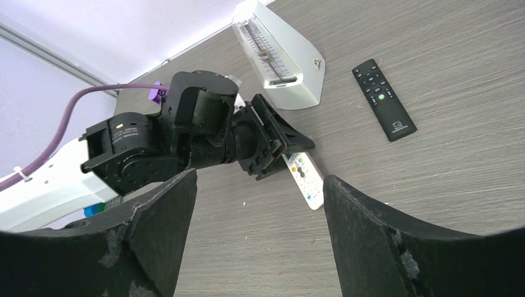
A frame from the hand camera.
The side offset from the fingertips to the remote control located at x=394, y=119 works out to 8 inches right.
Depth-wise, along the approach, the remote control located at x=394, y=119 lies in front of the fingers by 8 inches.
